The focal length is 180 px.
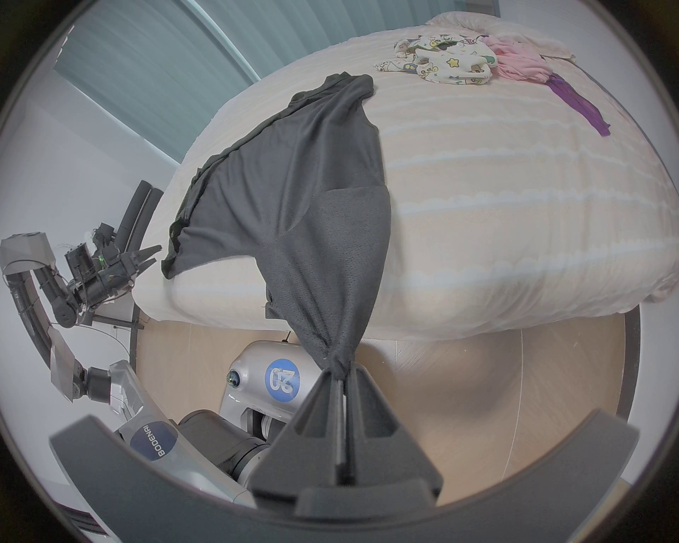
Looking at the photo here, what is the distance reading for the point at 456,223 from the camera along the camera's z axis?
0.525 feet

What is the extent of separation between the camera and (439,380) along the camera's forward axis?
1.420 feet

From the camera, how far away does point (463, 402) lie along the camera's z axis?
1.261 feet

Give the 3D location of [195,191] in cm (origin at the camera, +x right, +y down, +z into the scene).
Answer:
(-42.9, -24.1, 43.2)

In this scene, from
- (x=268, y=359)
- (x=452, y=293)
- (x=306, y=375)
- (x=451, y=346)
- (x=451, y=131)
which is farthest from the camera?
(x=451, y=346)

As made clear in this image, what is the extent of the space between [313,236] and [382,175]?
120 millimetres

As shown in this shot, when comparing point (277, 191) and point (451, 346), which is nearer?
point (277, 191)

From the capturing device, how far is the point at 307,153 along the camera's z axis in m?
0.26

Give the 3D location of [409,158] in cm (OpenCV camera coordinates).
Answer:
(9.0, -14.4, 20.2)

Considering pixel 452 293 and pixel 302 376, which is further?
pixel 302 376

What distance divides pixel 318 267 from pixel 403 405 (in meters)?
0.53

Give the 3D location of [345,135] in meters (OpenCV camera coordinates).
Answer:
(0.010, -0.209, 0.241)

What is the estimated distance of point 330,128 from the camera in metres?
0.24

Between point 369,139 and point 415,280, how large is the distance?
212 mm

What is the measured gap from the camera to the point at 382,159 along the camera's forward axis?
21.7 cm

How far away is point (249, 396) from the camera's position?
1.205ft

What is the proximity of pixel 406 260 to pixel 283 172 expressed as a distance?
241 mm

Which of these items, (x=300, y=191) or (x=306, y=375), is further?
(x=306, y=375)

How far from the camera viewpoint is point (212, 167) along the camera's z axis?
0.42 m

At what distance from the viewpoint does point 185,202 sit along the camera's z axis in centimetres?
43.3

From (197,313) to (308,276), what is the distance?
34.4 cm

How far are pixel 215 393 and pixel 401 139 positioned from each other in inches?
46.91

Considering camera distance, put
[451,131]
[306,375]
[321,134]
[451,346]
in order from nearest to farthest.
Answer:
[451,131]
[321,134]
[306,375]
[451,346]
